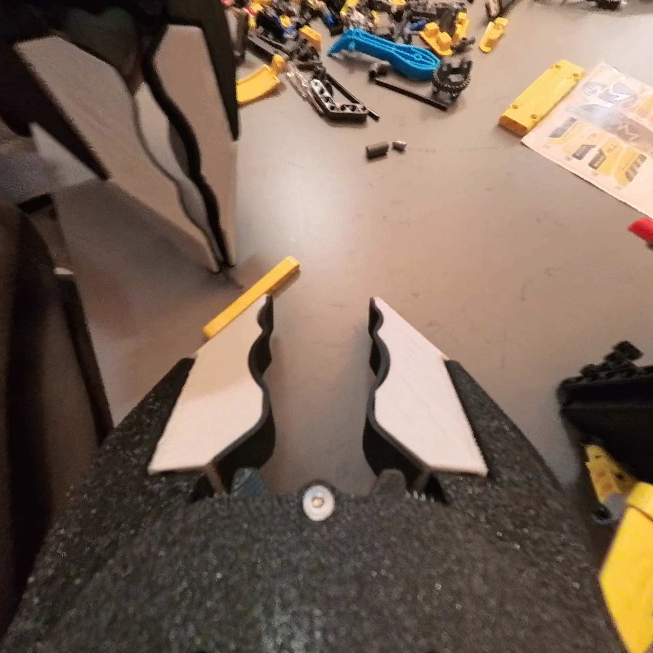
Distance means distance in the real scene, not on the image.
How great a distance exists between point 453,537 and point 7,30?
0.182 metres

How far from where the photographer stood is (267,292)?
0.557 feet

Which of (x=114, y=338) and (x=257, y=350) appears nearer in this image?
(x=257, y=350)

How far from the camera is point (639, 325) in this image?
16.6 cm

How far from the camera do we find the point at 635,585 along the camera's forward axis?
69mm

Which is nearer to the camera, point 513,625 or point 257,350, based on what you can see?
point 513,625

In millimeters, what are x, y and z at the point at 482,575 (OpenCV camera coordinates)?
(24, 39, 44)

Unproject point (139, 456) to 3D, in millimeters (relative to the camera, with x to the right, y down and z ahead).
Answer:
(-43, 29, 63)

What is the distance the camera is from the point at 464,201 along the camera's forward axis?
0.646 feet

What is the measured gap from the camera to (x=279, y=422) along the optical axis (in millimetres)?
151

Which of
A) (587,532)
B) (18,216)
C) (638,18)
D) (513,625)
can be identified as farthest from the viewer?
(638,18)

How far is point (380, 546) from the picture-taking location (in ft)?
0.153

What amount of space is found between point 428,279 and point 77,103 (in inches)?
7.14

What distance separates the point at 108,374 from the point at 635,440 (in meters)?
0.263

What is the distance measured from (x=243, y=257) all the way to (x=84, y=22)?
0.366 feet

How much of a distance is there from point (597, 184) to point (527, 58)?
14.2 cm

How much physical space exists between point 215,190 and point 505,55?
0.295 m

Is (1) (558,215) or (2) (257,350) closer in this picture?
(2) (257,350)

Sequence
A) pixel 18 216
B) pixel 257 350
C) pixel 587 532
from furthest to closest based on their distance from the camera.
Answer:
pixel 18 216
pixel 587 532
pixel 257 350

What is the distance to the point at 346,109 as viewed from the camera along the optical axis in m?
0.215

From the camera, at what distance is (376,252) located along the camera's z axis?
0.184 m

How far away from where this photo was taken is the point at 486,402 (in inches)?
3.08

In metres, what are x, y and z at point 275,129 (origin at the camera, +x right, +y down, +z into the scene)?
(-0.041, -0.157, 0.219)
